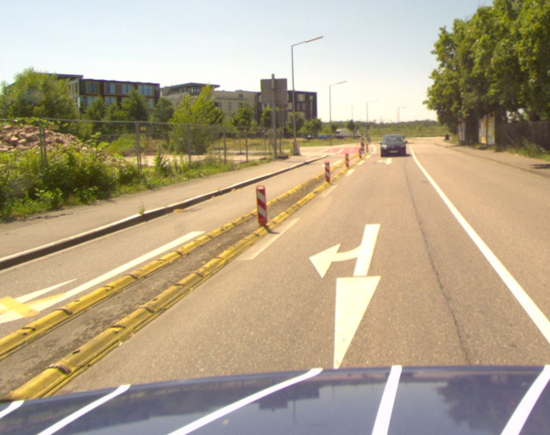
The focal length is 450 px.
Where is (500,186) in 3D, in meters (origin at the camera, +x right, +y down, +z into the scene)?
(6.76, -0.80, 12.49)

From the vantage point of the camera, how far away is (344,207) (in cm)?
1080

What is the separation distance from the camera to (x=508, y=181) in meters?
13.3

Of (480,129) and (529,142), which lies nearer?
(529,142)

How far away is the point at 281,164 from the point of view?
25.8 meters

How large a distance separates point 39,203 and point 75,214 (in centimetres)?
69

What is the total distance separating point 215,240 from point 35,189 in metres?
5.49

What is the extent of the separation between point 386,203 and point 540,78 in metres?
7.49

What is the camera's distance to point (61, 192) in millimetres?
12384

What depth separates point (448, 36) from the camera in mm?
39119

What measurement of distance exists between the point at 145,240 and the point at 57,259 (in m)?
1.39

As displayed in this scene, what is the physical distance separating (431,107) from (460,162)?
25.5 metres

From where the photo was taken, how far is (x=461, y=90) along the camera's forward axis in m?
32.6

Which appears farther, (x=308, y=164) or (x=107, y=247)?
(x=308, y=164)

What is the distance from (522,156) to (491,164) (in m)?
3.63

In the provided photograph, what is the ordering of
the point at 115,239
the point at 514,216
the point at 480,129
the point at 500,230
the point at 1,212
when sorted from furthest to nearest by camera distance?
the point at 480,129, the point at 1,212, the point at 115,239, the point at 514,216, the point at 500,230

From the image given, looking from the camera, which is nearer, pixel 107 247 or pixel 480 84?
pixel 107 247

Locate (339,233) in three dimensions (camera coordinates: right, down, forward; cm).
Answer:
(119, 28, 805)

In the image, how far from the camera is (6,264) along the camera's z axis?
7.70 m

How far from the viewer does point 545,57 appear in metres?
11.9

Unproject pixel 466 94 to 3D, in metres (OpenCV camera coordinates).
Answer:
(13.23, -8.32, 28.52)

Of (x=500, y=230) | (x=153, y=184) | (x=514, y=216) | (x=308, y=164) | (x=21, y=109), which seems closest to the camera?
(x=500, y=230)

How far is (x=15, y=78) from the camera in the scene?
172ft
